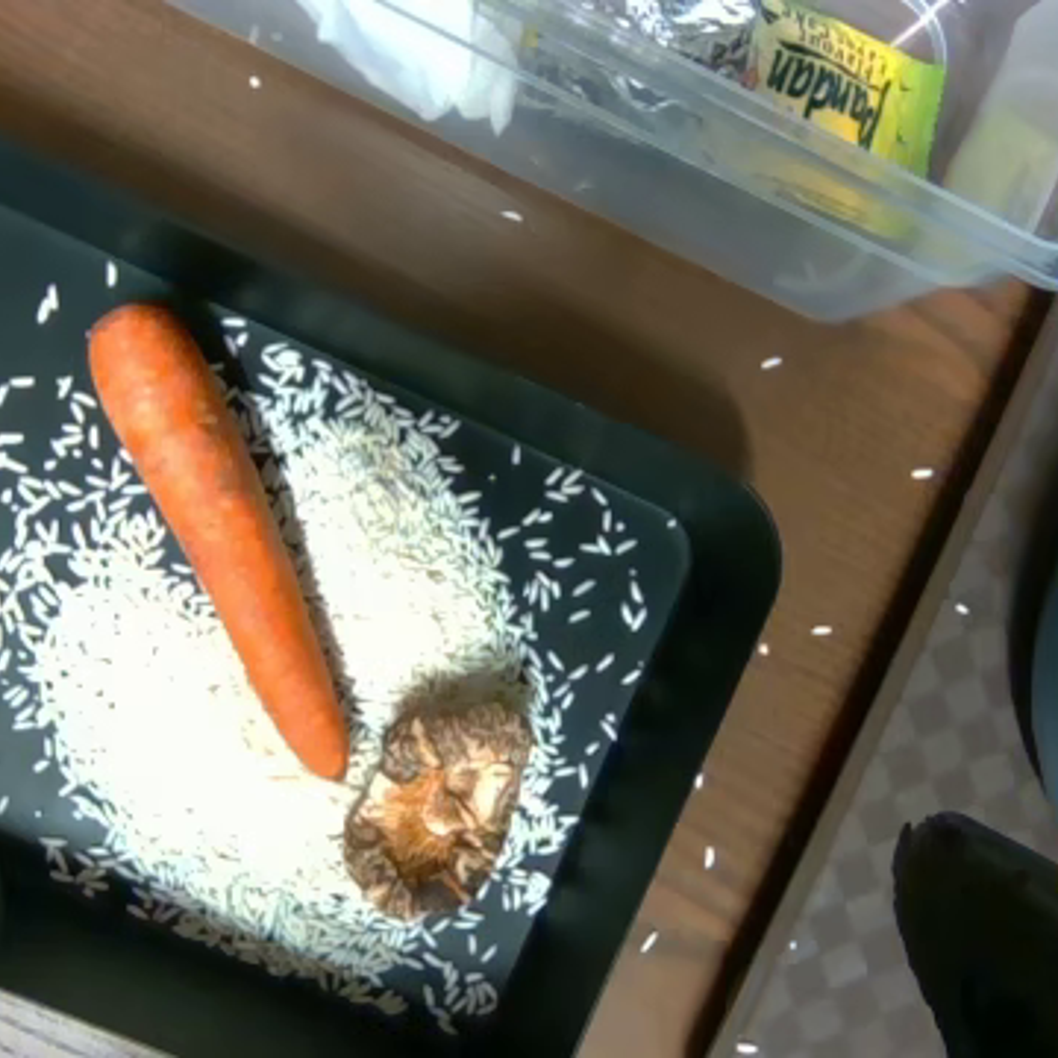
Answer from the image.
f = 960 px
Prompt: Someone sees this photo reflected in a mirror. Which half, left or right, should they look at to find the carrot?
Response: right

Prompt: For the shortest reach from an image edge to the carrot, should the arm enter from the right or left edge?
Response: left

